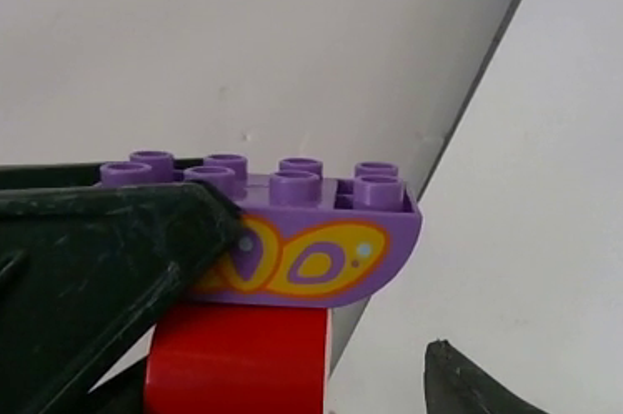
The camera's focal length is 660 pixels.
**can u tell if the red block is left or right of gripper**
left

